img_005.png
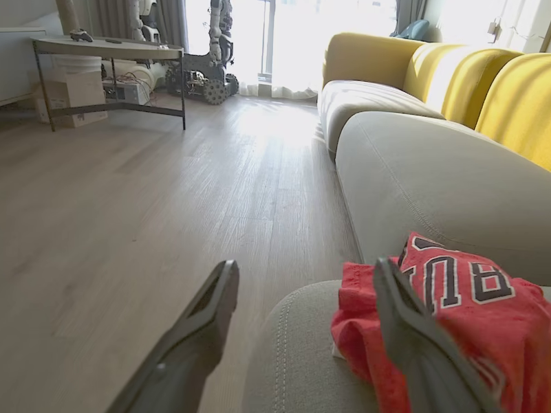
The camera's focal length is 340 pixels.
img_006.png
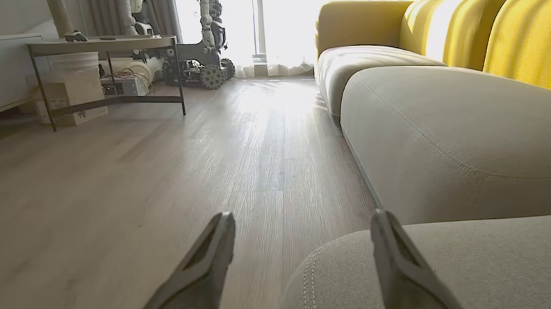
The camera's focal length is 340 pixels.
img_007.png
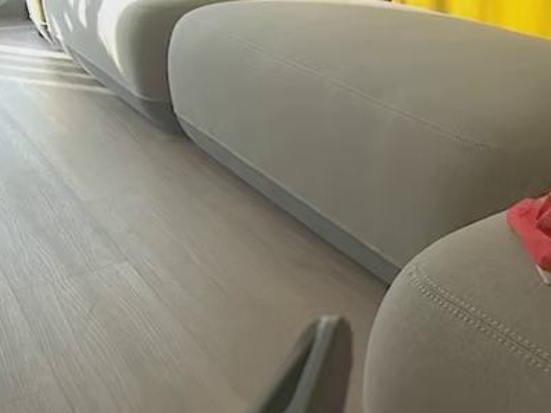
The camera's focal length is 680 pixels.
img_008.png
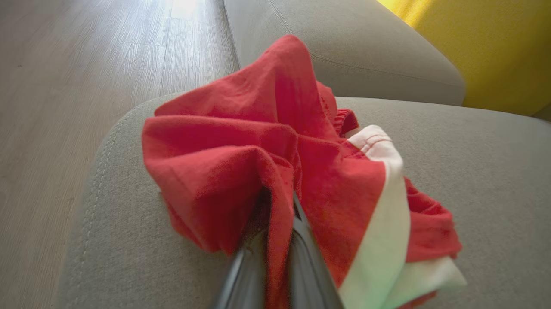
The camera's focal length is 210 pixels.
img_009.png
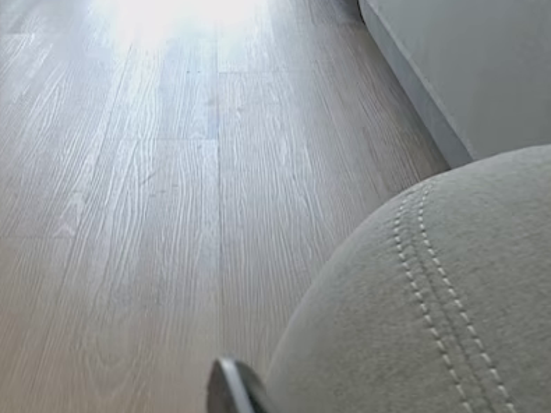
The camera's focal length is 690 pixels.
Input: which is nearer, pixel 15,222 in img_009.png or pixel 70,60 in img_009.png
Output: pixel 15,222 in img_009.png
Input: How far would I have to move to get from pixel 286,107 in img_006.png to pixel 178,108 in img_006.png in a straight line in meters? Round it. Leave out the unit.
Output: 0.8
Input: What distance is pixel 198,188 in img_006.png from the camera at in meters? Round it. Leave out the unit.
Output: 1.3
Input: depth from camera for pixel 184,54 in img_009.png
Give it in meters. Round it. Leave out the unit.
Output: 1.5
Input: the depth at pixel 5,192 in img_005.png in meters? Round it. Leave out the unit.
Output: 1.4
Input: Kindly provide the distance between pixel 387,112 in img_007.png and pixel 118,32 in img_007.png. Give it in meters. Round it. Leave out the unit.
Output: 1.2
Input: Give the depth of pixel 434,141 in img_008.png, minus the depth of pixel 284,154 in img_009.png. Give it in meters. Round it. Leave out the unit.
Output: -0.8
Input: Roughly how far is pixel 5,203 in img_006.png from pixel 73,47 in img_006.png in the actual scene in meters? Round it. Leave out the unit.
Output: 1.0
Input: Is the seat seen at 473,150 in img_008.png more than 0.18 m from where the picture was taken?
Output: yes
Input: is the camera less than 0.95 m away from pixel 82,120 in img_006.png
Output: no
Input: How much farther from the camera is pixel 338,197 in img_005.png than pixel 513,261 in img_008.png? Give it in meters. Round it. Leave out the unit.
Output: 1.3
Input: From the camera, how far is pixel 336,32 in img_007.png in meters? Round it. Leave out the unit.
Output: 1.3
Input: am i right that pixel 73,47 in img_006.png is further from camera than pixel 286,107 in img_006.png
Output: no
